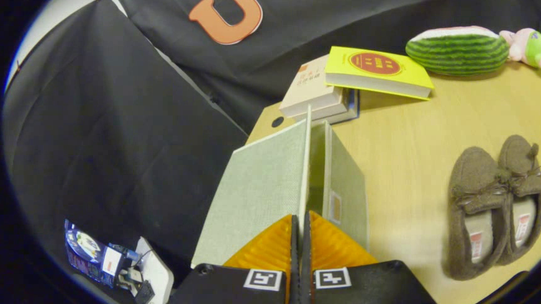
Q: whats closer to the camera the light wooden round counter at pixel (422, 143) or the yellow book at pixel (379, 71)
(A) the yellow book
(B) the light wooden round counter
A: (B)
Q: whats closer to the camera pixel (179, 188) or the cream-covered book at pixel (313, 90)
(A) the cream-covered book at pixel (313, 90)
(B) pixel (179, 188)
A: (A)
Q: whats closer to the camera the pale green fabric-covered storage box at pixel (346, 186) or pixel (217, 136)
(A) the pale green fabric-covered storage box at pixel (346, 186)
(B) pixel (217, 136)
A: (A)
Q: whats closer to the camera pixel (165, 190) or pixel (356, 275)
(A) pixel (165, 190)
(B) pixel (356, 275)
A: (B)
Q: whats closer to the camera pixel (458, 202) or pixel (217, 8)
(A) pixel (458, 202)
(B) pixel (217, 8)
A: (A)
